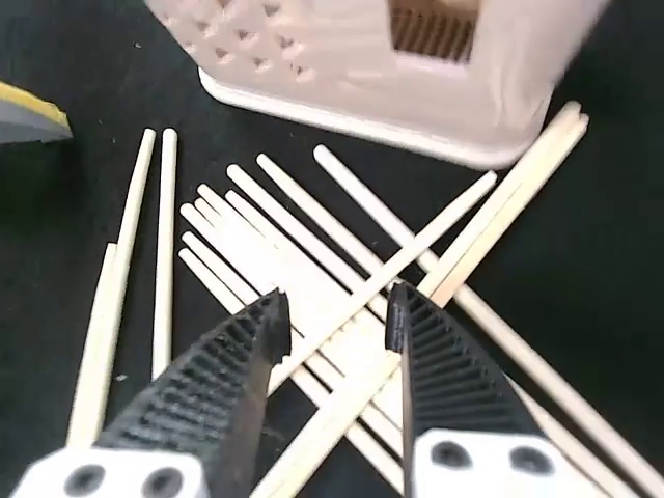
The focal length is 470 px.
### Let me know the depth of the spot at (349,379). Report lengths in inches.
Depth: 6.6 inches.

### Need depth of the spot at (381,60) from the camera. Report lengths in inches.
About 5.6 inches.

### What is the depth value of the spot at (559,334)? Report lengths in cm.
About 15.9 centimetres from the camera.

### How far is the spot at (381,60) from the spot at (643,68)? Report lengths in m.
Roughly 0.104 metres.

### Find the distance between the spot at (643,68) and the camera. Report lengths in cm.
The depth is 17.2 centimetres.

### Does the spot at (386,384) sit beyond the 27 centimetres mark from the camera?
nope

